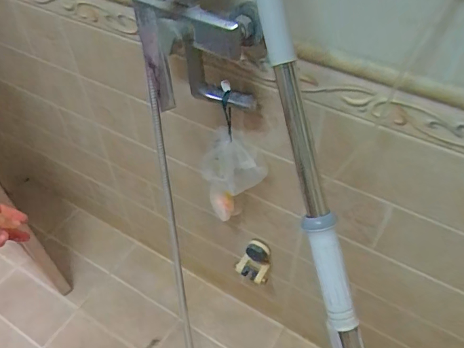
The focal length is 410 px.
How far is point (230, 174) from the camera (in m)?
0.801
